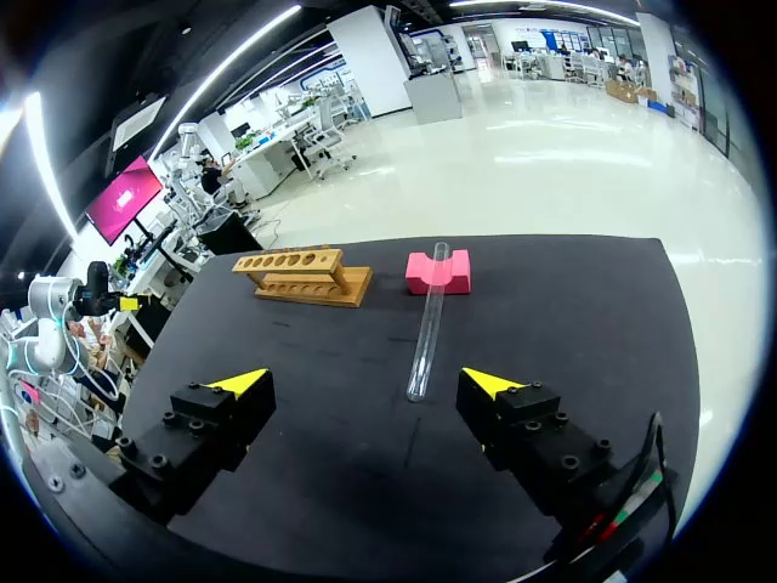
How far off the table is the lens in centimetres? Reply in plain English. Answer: The camera is at 27.0cm.
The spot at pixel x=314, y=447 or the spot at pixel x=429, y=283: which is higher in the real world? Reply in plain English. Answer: The spot at pixel x=429, y=283 is higher.
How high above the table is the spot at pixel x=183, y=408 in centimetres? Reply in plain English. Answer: It's 22.4cm up.
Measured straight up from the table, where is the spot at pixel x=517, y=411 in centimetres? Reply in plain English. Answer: It's 18.6cm up.
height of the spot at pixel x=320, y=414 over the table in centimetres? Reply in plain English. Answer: Its height is 0.0cm.
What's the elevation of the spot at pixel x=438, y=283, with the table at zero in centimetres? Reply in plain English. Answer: Its height is 2.0cm.
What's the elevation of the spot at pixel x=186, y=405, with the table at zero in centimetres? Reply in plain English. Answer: Its height is 22.5cm.
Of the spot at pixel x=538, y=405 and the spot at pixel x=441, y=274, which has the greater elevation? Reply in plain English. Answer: The spot at pixel x=538, y=405 is higher.
